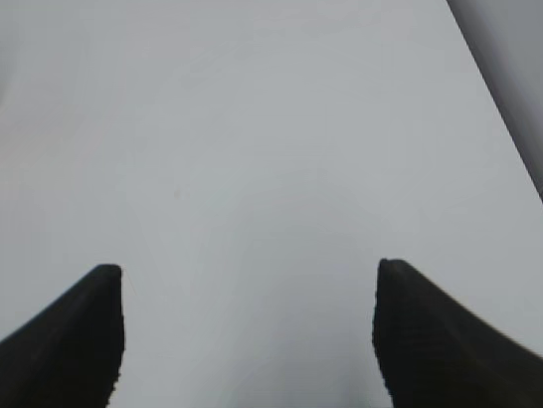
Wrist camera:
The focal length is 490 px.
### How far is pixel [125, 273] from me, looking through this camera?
Looks like 39.0cm.

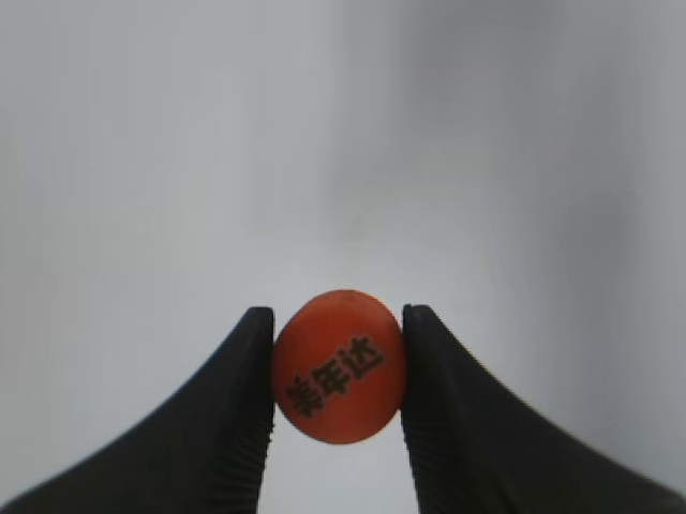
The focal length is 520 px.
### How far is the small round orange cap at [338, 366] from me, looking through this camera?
Looks like 10.6cm.

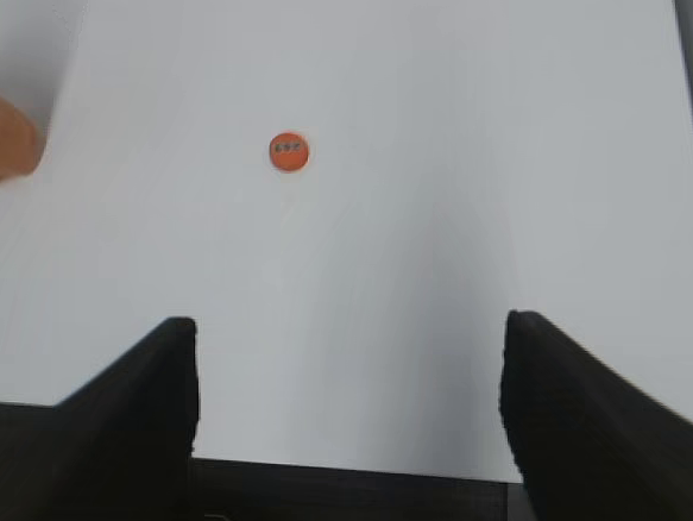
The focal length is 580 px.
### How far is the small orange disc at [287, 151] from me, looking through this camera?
Looks like 44.3cm.

